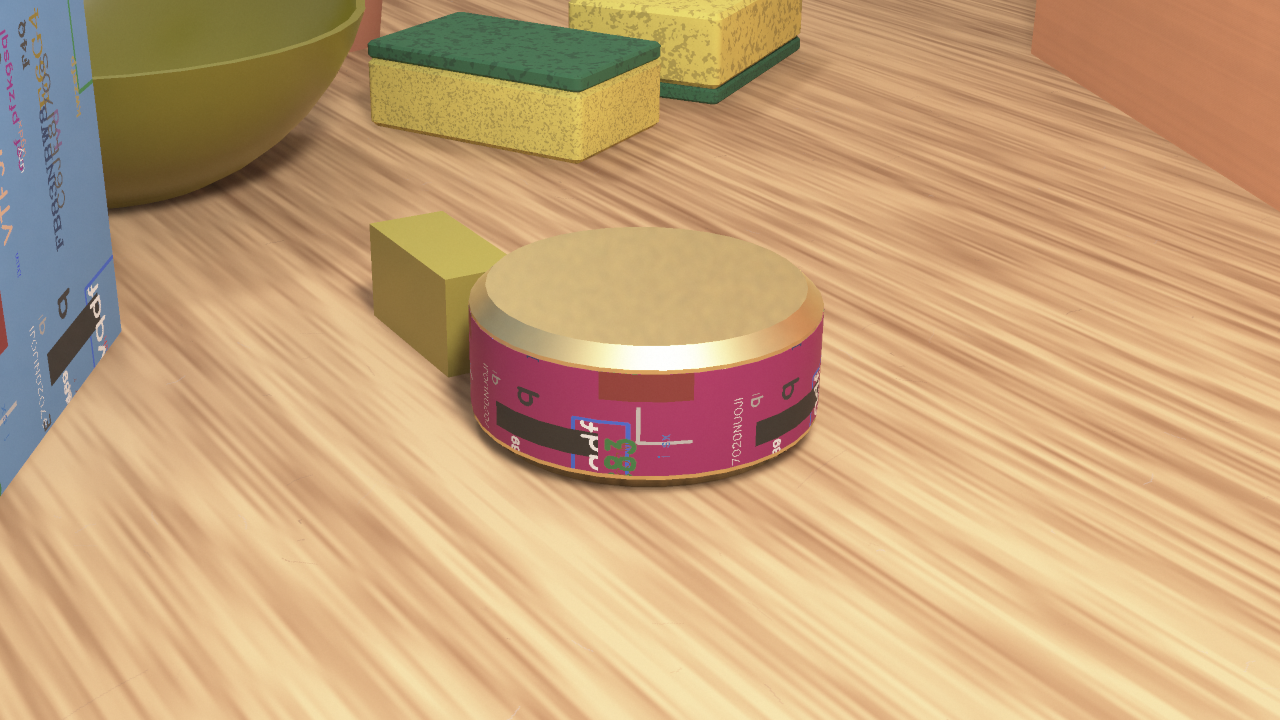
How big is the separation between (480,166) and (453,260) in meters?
0.165

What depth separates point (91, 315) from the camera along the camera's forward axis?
444mm

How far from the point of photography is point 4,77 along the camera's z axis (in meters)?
0.382

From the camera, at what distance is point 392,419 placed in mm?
425

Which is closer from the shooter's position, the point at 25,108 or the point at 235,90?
the point at 25,108

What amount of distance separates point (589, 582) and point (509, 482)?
47mm

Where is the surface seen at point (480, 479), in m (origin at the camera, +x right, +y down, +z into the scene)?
(-0.036, 0.027, 0.397)

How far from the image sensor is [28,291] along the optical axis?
1.309ft

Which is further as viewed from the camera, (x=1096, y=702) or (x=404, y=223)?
(x=404, y=223)

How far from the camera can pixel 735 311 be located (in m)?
0.399

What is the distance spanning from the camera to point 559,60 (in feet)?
2.023

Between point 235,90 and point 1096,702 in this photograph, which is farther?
point 235,90

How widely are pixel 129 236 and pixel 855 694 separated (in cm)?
31.0

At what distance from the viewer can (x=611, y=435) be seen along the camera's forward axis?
38.6 centimetres

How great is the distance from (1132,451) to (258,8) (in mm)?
379

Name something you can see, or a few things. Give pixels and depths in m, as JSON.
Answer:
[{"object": "can", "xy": [645, 355], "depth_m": 0.380}, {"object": "block", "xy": [429, 283], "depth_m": 0.445}]

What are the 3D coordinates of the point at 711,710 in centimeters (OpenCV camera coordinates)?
(1.3, 6.4, 31.7)

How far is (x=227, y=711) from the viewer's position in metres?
0.315
